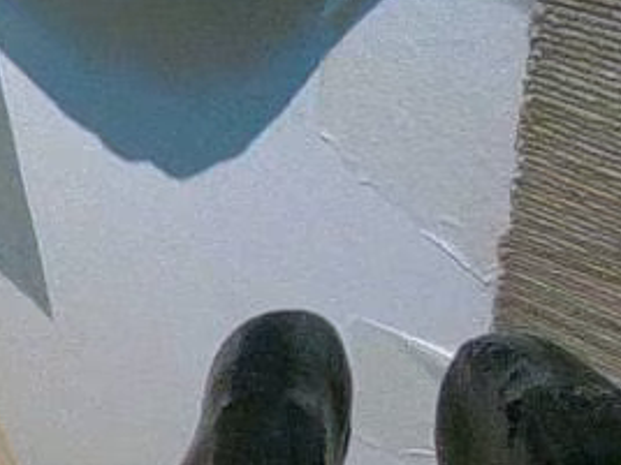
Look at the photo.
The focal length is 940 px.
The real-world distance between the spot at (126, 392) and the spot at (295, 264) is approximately 11.6 cm.
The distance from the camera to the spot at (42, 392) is 34.0 cm.
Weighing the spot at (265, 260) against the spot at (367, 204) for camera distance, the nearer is the spot at (367, 204).
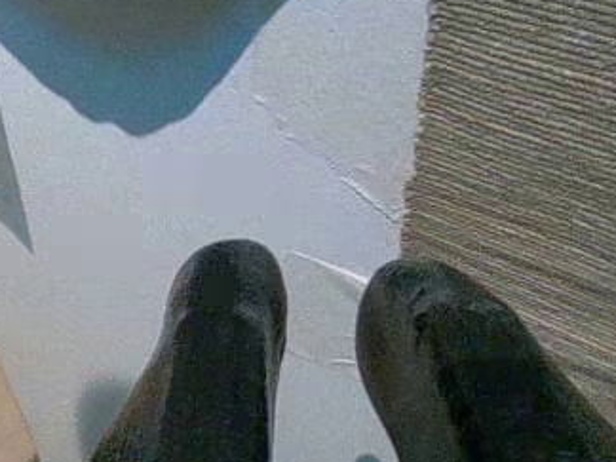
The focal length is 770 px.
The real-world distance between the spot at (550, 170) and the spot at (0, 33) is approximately 15.4 cm.
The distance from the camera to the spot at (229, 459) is 6.1 cm.
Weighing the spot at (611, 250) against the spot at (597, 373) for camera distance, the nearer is the spot at (611, 250).
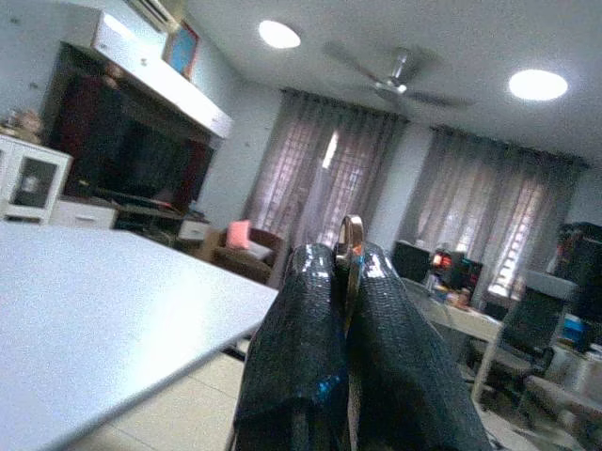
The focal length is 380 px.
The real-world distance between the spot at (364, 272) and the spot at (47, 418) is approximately 34.9 cm.
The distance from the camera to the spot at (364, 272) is 7.7 cm.
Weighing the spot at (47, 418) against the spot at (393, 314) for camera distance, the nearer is the spot at (393, 314).
